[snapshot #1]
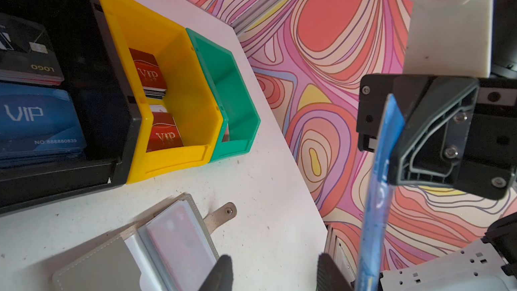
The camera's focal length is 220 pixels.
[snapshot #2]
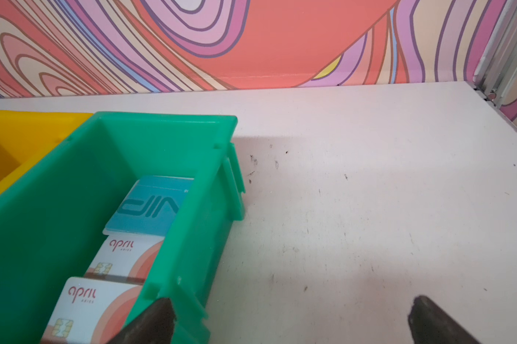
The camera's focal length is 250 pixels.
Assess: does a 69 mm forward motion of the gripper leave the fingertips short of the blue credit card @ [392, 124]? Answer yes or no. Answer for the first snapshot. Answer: No.
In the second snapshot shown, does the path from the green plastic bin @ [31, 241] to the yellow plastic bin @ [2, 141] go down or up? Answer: up
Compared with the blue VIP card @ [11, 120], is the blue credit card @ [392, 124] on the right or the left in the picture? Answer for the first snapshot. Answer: right
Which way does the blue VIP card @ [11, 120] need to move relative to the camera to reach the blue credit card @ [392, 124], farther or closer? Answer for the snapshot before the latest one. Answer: closer
